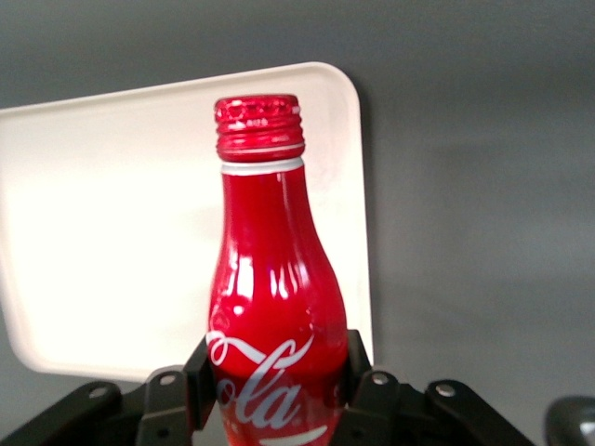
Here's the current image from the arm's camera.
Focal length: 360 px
Operator: What depth does the camera see the surface at (3, 324) at, in centimetres? Format: JSON
Robot: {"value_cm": 40.0}
Operator: The surface at (207, 384) vs the surface at (69, 334), which is nearer the lens? Format: JSON
Robot: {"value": "surface at (207, 384)"}
Operator: Range to the surface at (189, 124), in centimetres? Format: JSON
Robot: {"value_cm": 30.4}
Operator: Is the surface at (556, 193) further back in the scene than the surface at (18, 287)? Format: JSON
Robot: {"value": false}
